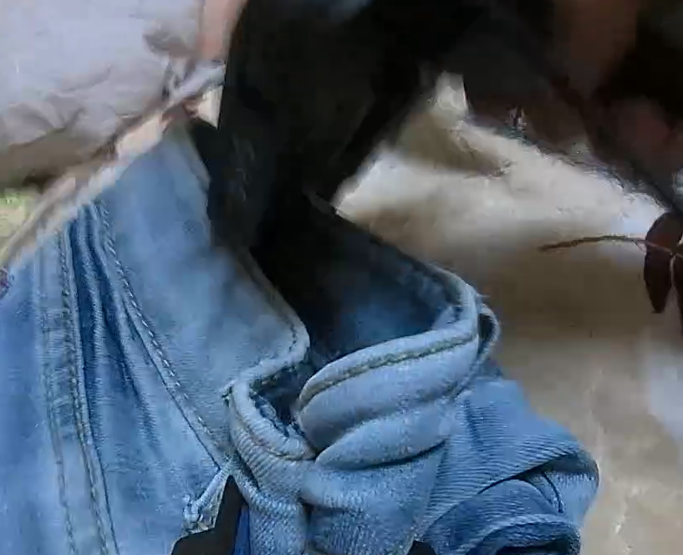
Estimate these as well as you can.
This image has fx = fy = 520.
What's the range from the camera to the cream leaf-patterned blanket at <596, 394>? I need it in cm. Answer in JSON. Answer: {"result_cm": 13.7}
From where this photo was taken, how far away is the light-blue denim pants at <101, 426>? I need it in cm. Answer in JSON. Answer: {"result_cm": 11.8}
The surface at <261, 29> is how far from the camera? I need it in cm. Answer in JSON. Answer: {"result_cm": 9.7}
